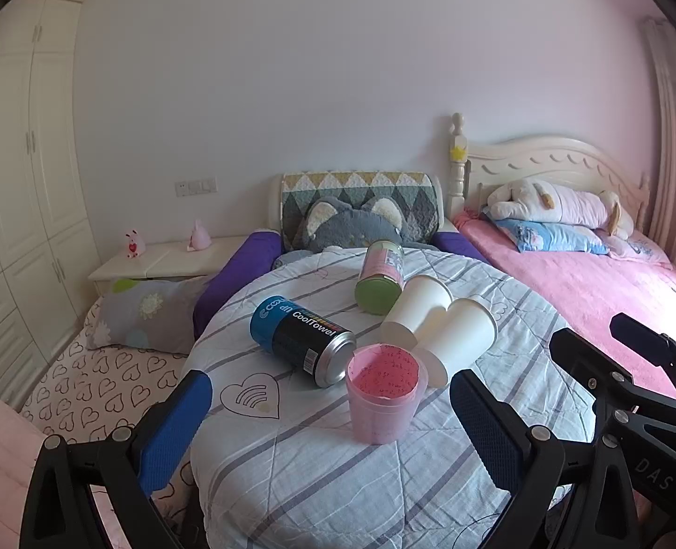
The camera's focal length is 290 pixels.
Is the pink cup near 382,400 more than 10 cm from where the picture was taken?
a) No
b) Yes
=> b)
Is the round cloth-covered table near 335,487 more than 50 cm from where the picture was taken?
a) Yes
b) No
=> b)
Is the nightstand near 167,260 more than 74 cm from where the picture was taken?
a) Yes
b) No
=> a)
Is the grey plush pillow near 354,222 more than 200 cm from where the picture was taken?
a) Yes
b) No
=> b)
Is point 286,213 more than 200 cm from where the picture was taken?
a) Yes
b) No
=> b)
